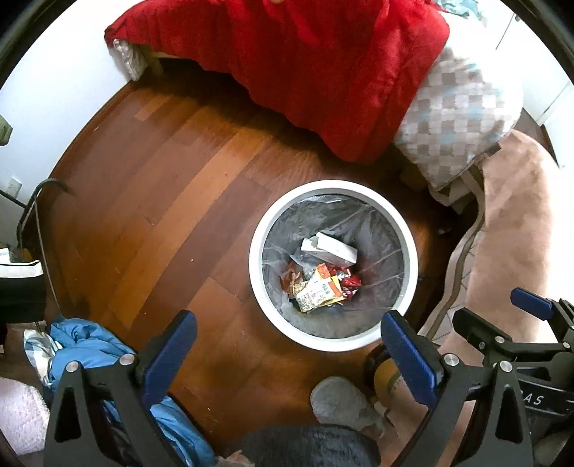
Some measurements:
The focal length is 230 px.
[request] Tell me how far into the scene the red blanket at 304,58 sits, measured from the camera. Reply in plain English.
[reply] Measured from the camera, the red blanket at 304,58 is 15.9 inches away.
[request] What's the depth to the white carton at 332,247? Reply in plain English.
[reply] Looking through the camera, the white carton at 332,247 is about 18.1 inches away.
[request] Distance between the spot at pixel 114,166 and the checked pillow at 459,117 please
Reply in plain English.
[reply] The spot at pixel 114,166 and the checked pillow at 459,117 are 44.0 inches apart.
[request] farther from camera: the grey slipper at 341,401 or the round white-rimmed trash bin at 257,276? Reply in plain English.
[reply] Comparing how far the grey slipper at 341,401 and the round white-rimmed trash bin at 257,276 are from the camera, the farther is the grey slipper.
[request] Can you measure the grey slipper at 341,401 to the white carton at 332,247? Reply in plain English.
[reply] The actual distance between the grey slipper at 341,401 and the white carton at 332,247 is close to 14.4 inches.
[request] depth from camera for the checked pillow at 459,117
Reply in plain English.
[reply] The camera is separated from the checked pillow at 459,117 by 11.9 inches.
